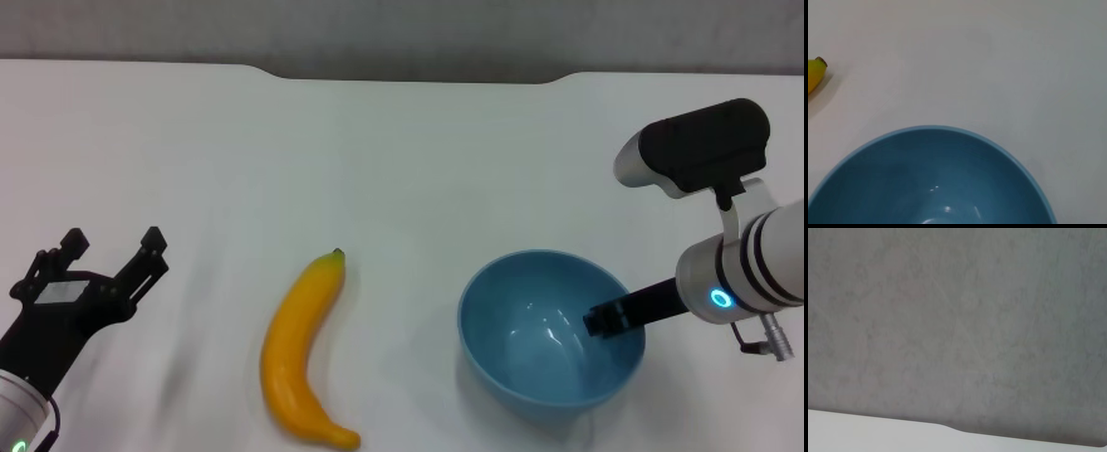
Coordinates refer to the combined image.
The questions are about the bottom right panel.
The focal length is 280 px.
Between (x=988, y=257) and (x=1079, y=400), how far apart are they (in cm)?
37.3

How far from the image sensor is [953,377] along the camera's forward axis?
1.914 feet

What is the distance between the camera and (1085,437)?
0.656 meters

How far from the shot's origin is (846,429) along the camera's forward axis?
487 mm

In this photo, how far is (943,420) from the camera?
0.592m

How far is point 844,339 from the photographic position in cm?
53.5

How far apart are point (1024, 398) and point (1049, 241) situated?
332 millimetres

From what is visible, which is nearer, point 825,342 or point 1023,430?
point 825,342

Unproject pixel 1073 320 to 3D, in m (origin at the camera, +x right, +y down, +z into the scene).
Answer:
(0.255, -0.044, 0.615)

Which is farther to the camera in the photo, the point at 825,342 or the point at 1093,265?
the point at 1093,265

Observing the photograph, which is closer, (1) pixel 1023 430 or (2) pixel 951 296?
(2) pixel 951 296

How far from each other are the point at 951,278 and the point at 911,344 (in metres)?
0.153

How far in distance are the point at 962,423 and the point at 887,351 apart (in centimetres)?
21.9

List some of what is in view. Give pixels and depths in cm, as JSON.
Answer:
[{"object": "grey wall", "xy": [957, 321], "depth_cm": 57.2}]

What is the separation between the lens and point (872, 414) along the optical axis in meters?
0.562

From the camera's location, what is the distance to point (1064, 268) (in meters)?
0.598

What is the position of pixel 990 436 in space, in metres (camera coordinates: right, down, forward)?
(0.071, 0.189, 0.569)

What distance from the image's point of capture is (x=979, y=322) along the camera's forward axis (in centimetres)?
58.1
